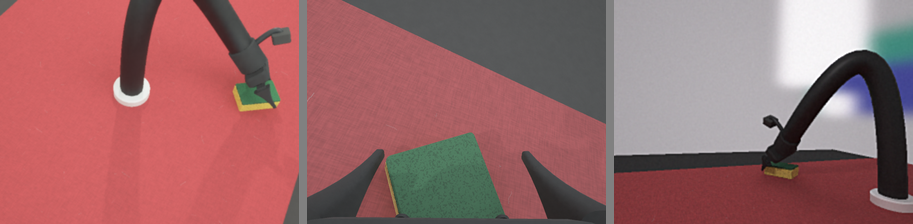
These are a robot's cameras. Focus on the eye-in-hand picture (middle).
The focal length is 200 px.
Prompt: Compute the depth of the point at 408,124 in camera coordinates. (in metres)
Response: The point at 408,124 sits about 0.168 metres away.

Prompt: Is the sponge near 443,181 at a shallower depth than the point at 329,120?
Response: Yes

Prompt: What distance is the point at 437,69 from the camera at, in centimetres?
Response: Looks like 20.0 centimetres.

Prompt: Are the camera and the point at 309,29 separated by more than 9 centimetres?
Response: Yes

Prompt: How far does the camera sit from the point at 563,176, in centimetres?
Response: That's 20.2 centimetres.

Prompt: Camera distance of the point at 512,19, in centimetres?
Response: About 141.5 centimetres from the camera.

